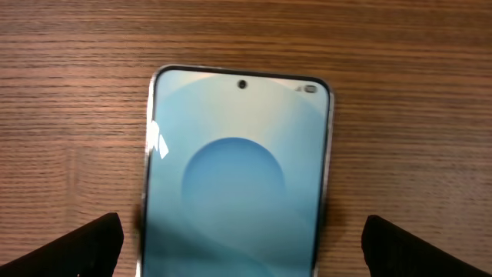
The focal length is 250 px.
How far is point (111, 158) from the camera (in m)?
0.10
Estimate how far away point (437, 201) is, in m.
0.11
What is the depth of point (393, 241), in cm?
7.8
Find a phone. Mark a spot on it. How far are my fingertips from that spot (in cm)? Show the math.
Where the fingertips would meet: at (243, 227), depth ≈ 9.5 cm
Phone: at (240, 122), depth ≈ 10.3 cm
Ahead = object depth − fingertip depth = 10.3 − 9.5 = 0.8 cm
Right of the fingertips ≈ -0.2 cm
Down from the fingertips ≈ -4.1 cm
Distance = √(ahead² + right² + down²) = √(0.8² + (-0.2)² + (-4.1)²) = 4.2 cm
